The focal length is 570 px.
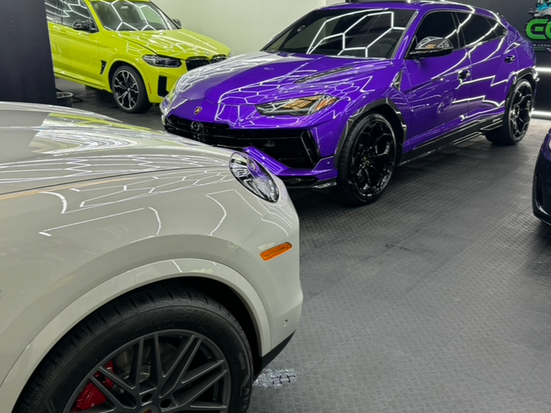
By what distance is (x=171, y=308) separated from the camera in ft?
4.91

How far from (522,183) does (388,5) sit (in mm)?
2034

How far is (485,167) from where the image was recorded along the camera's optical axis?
18.6ft

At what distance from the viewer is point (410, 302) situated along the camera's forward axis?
3.06 metres

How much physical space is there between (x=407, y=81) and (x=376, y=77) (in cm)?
38

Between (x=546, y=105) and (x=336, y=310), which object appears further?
(x=546, y=105)

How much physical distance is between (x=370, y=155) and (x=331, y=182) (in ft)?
1.61

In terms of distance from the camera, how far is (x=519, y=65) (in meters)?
6.02

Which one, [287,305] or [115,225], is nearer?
[115,225]

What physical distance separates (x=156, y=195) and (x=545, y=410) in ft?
5.81

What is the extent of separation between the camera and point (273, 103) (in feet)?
13.1

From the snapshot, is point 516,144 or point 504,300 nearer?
point 504,300

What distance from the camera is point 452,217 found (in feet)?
14.2

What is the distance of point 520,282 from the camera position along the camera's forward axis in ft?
10.7

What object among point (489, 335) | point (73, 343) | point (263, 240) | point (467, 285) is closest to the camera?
point (73, 343)

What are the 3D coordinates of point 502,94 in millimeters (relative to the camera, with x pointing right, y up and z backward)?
(2388, 1178, -5874)

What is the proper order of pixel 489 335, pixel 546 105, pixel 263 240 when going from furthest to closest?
pixel 546 105, pixel 489 335, pixel 263 240

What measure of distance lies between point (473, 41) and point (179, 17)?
969 cm

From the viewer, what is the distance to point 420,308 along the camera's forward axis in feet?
9.83

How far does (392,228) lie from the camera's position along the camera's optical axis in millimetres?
4102

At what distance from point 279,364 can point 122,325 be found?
50.0 inches

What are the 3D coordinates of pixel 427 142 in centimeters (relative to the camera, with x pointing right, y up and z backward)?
(133, 56, -490)

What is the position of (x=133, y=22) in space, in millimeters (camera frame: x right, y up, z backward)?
(-2064, 2682, -8354)
